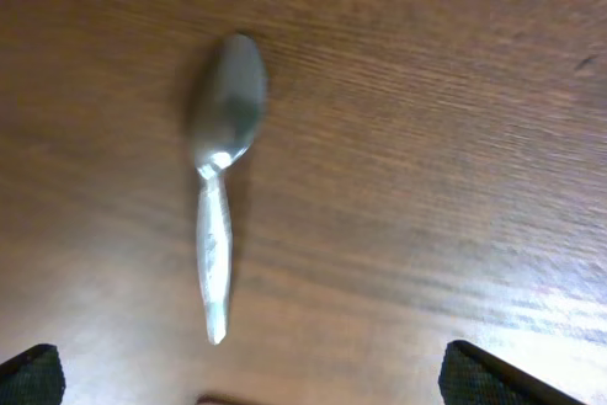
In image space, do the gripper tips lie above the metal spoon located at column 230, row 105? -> no
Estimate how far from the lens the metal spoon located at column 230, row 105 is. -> about 13.6 centimetres
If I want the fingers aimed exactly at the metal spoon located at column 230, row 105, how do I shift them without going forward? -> left 0.7 centimetres / up 4.8 centimetres
